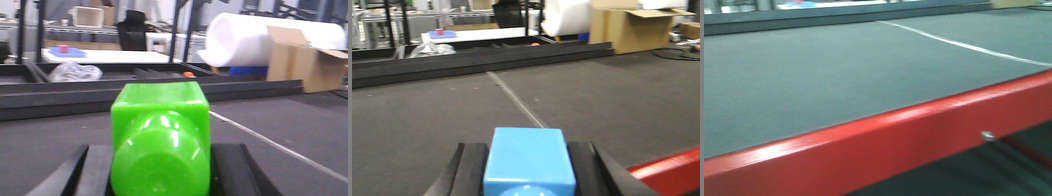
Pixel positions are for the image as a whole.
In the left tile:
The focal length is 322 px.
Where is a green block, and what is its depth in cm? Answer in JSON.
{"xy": [159, 120], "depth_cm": 10.2}
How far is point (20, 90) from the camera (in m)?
1.251
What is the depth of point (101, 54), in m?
2.535
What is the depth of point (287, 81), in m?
1.682
